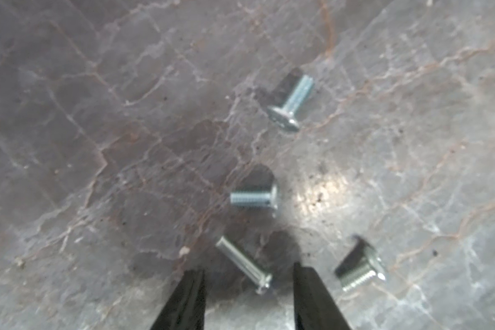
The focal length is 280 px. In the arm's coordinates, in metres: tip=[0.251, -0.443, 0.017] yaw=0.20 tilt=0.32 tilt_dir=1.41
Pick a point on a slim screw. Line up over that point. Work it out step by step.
Slim screw: pixel (242, 197)
Where the gripper would land: (243, 281)
Offset right in the picture ≈ 0.000 m
Offset up in the picture ≈ 0.030 m
Picture right, in the arm's axes = (cos(yaw), sin(yaw)) = (cos(0.20), sin(0.20)) = (0.980, 0.199)
Picture up, in the arm's axes = (-sin(yaw), cos(yaw)) = (-0.199, 0.980)
Move = offset right × picture right + offset up × picture up = 0.000 × (0.980, 0.199) + 0.030 × (-0.199, 0.980) = (-0.006, 0.029) m
Target = tip + move = (0.251, -0.443) + (-0.006, 0.029) = (0.245, -0.414) m
Length of the move = √((-0.006)² + 0.029²) = 0.030 m
Already lined up (within 0.02 m)? 0.030 ≥ 0.02, so no
